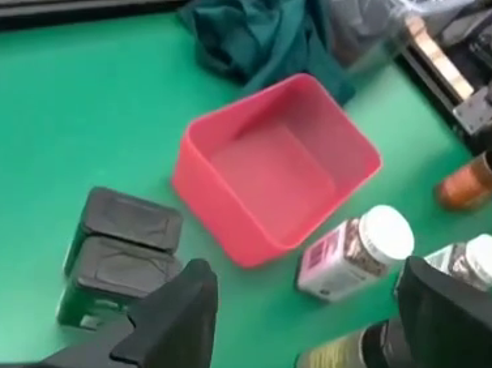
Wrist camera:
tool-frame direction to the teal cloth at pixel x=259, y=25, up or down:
up
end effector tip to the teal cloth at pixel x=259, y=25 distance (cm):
40.1
